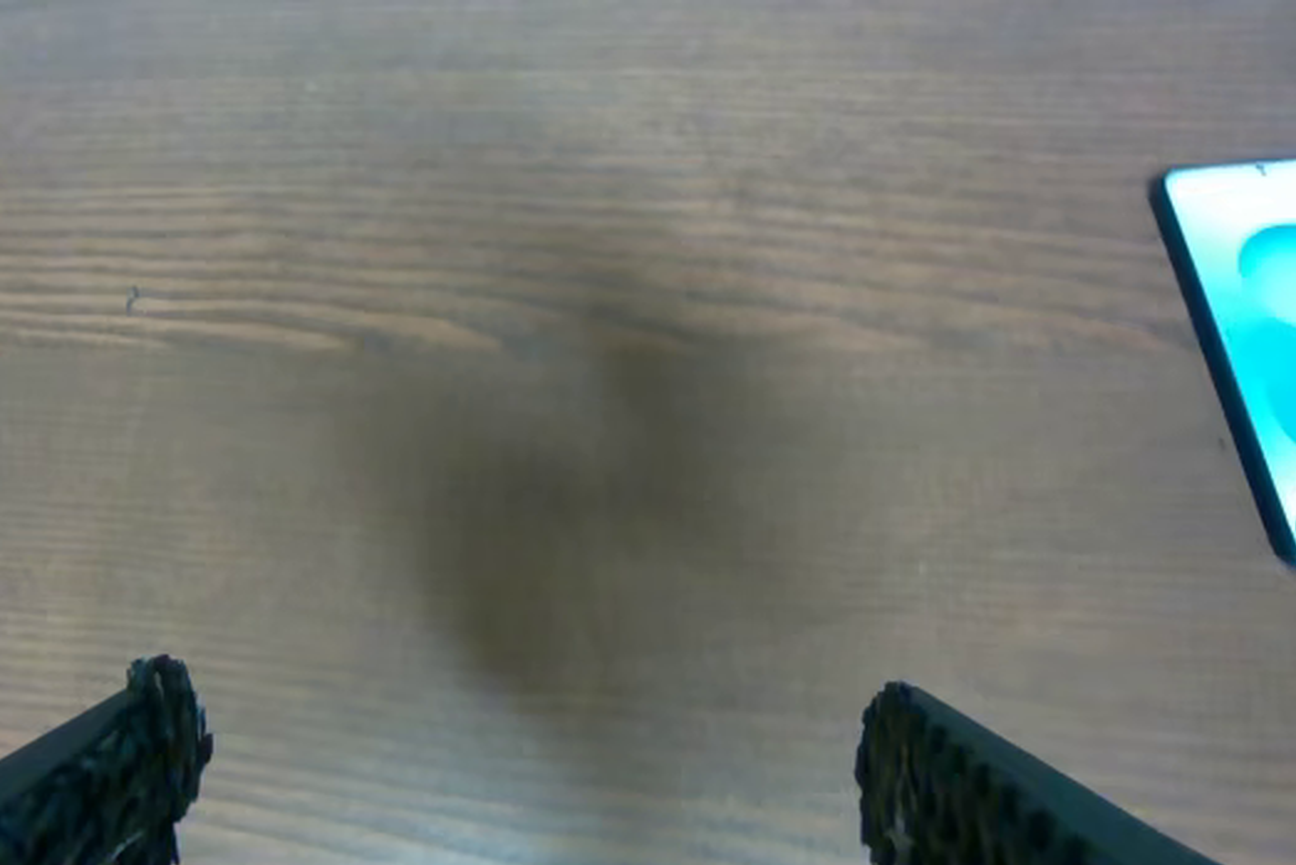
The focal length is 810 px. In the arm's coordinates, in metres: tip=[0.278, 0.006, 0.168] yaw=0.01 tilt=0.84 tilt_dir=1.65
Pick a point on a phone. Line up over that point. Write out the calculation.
Phone: at (1235, 209)
Where the gripper would land: (563, 758)
Gap right in the image ~ 0.253 m
Gap up in the image ~ 0.194 m
Image right, in the arm's axes = (cos(yaw), sin(yaw)) = (cos(0.01), sin(0.01)) = (1.000, 0.010)
Image up, in the arm's axes = (-sin(yaw), cos(yaw)) = (-0.010, 1.000)
Move = gap right * image right + gap up * image up = 0.253 * (1.000, 0.010) + 0.194 * (-0.010, 1.000) = (0.251, 0.197) m
Target = tip + move = (0.278, 0.006) + (0.251, 0.197) = (0.529, 0.203) m
Length of the move = sqrt(0.251**2 + 0.197**2) = 0.319 m
Already lined up (within 0.02 m)? 0.319 >= 0.02, so no
